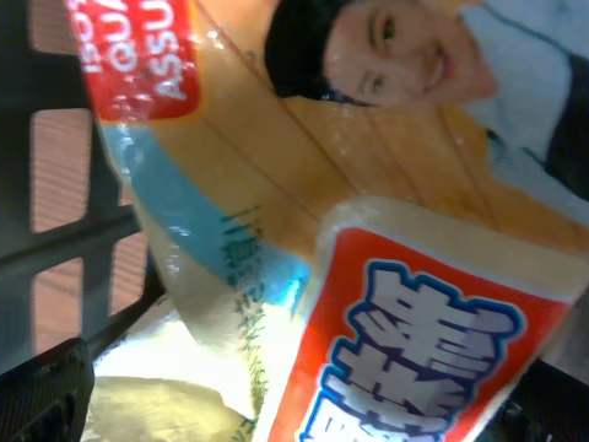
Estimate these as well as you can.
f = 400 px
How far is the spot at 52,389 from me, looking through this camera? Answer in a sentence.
In this image, the depth of the spot at 52,389 is roughly 0.081 meters.
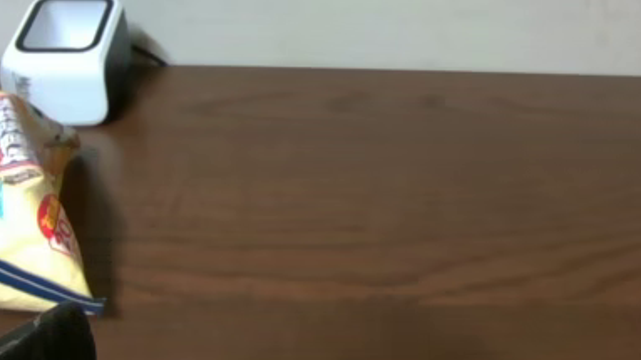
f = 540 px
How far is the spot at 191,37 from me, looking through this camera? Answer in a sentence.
In this image, the depth of the spot at 191,37 is roughly 0.591 meters.
